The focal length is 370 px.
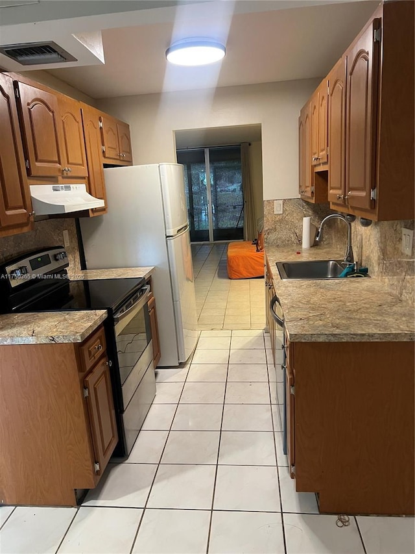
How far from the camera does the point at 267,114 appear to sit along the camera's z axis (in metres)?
3.37

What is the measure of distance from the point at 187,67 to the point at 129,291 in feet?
5.68

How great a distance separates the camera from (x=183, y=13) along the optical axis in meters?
1.38

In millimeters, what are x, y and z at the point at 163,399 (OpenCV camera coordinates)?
(-320, 890, 2711)

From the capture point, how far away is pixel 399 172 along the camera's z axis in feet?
4.71

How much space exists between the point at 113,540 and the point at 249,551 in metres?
0.59

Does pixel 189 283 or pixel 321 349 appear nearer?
pixel 321 349

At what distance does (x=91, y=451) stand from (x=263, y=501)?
2.81ft

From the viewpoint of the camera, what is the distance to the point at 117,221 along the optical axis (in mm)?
2963

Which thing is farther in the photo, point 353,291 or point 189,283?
point 189,283

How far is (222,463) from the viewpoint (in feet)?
6.68

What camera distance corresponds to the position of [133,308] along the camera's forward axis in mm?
2342

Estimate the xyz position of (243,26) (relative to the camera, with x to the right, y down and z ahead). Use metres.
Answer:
(0.20, -1.42, 2.12)

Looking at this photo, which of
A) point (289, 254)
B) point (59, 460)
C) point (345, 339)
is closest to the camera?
point (345, 339)

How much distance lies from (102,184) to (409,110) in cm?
211

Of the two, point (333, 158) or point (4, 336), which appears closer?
point (4, 336)

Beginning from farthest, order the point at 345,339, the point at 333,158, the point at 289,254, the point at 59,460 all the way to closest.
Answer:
the point at 289,254 > the point at 333,158 > the point at 59,460 > the point at 345,339

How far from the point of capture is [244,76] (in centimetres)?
308

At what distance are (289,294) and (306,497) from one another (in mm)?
992

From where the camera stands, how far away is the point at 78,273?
3006mm

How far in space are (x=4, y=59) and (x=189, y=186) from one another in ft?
24.3

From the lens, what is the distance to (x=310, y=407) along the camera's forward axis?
5.25ft

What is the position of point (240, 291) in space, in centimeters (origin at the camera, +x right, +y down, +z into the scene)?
(47, 21, 528)
